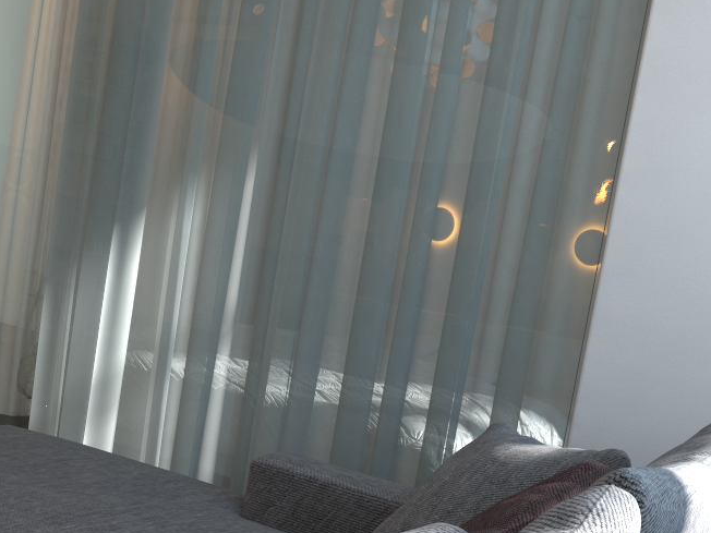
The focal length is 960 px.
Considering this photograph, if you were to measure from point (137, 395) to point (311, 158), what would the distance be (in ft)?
2.84

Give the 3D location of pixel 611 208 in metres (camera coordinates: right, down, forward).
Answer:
(0.60, -0.13, 2.24)

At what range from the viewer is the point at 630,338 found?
2104 millimetres

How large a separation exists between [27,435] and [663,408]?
1.61 meters

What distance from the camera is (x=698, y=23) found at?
2.09 m

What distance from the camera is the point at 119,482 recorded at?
2202 millimetres

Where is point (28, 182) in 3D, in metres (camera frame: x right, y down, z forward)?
(-0.99, -0.25, 3.06)

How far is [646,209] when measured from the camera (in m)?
2.11

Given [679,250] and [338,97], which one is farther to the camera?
[338,97]

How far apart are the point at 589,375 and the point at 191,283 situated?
116cm

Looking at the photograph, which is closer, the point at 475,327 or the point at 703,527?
the point at 703,527

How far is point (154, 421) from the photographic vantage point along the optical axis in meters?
2.77

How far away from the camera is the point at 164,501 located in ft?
6.89

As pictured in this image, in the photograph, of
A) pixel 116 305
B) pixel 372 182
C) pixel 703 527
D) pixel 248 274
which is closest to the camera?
pixel 703 527

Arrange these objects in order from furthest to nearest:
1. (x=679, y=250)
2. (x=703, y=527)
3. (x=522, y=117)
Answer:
(x=522, y=117) > (x=679, y=250) > (x=703, y=527)

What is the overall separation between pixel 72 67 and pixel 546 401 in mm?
1749

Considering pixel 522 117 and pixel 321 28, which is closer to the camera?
pixel 522 117

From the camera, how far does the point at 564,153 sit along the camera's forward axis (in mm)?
2212

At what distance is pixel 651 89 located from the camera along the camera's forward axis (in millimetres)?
2125

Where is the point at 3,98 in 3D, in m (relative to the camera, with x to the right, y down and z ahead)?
(-1.08, -0.51, 3.13)

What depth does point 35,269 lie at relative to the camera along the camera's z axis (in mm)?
3029

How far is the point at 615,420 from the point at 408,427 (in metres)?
0.52

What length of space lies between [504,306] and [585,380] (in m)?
0.26
